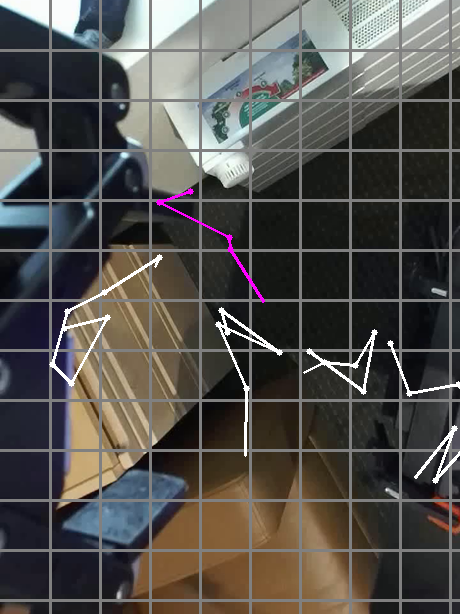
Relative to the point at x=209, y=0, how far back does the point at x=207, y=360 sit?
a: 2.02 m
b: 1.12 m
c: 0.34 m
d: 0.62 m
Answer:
d
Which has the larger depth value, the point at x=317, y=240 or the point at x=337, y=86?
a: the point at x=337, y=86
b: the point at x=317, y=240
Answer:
b
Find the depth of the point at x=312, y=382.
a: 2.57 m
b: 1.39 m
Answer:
b
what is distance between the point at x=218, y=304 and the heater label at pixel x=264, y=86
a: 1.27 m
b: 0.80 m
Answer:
b
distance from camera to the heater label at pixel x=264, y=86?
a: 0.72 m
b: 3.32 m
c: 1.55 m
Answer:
a
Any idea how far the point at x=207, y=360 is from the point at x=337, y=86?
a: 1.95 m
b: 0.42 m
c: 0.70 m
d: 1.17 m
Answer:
c
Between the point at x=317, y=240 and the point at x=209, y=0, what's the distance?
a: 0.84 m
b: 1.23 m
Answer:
a
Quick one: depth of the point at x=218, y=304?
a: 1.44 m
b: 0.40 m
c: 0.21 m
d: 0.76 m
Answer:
a
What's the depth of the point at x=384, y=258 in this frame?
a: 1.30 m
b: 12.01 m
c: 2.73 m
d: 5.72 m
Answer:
a
